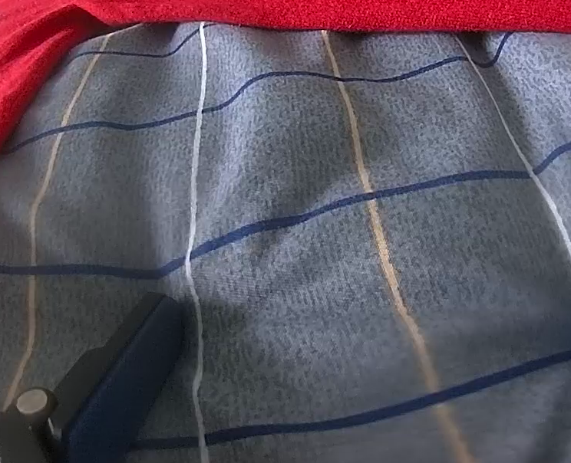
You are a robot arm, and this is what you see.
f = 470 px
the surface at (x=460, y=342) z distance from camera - 8.6 cm.
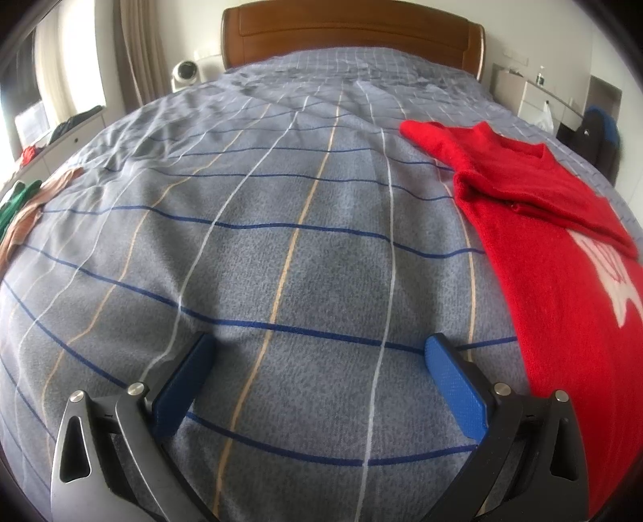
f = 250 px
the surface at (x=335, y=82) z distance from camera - 52.7 cm.
